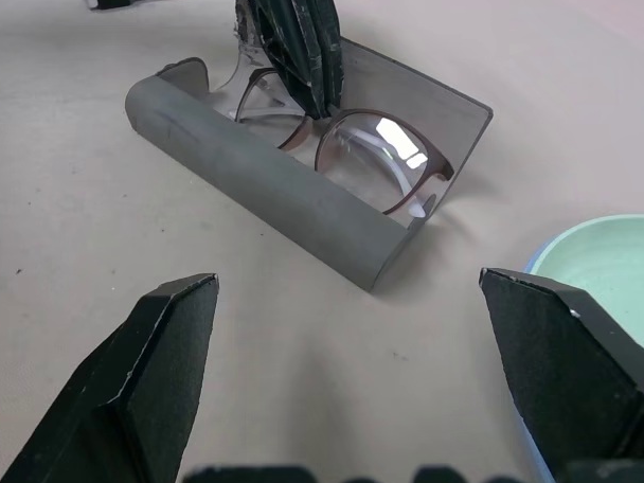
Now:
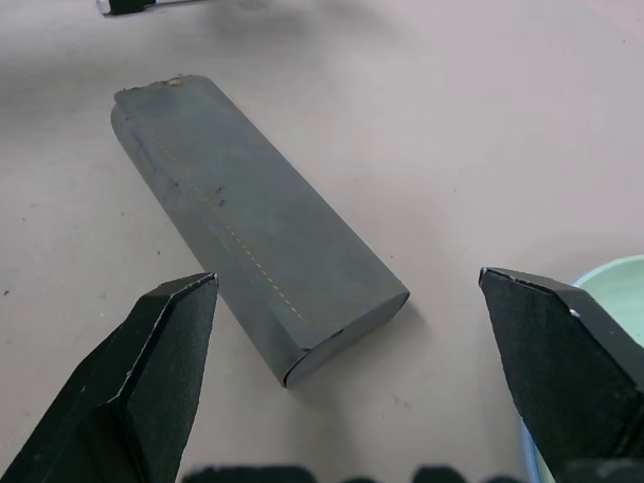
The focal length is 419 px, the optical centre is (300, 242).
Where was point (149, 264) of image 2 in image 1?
[155, 241]
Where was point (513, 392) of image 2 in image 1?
on the gripper
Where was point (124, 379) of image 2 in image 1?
on the gripper
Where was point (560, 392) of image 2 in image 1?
on the gripper
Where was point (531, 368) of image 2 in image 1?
on the gripper
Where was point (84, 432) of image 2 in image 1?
on the gripper
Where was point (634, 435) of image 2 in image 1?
on the gripper
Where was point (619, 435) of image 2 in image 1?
on the gripper
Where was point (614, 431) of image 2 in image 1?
on the gripper
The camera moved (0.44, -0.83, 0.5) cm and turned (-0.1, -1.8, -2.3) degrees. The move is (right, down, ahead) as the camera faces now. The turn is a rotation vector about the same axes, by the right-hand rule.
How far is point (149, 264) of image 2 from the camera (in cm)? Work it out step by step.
Match in image 1: (155, 241)
Lens distortion: small
Corrected for the turn = (155, 241) rotated by (0.1, 1.8, 2.3) degrees = (170, 235)
Disparity in y = 235 - 264 = -29 px
Pixels from centre = 235 - 242 = -7 px
Depth = (focal length · move down - pixels from centre · move ahead) / disparity = (419 · (-0.83) - (-7) · 0.5) / (-29) = (-347.77 - (-3.5)) / (-29) = -344.27 / (-29) = 11.9 cm
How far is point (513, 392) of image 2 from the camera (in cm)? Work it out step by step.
Match in image 1: it moves with the camera, so can't triangulate
Depth by eye ≈ 8.1 cm
